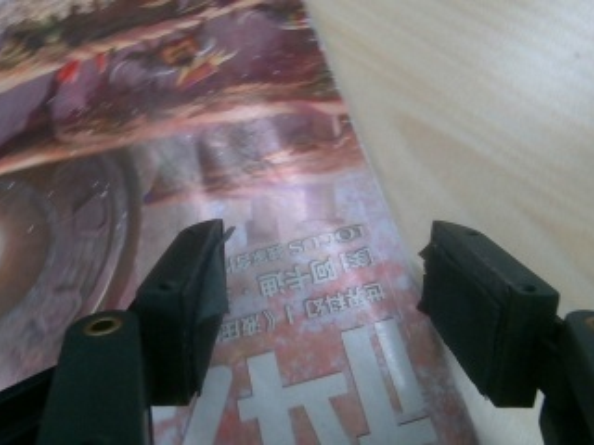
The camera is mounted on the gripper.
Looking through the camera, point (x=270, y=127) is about 5.1 inches away.
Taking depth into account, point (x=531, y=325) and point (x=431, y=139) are 3.1 inches apart.
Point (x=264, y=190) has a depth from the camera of 4.8 inches.
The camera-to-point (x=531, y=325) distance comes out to 2.6 inches.
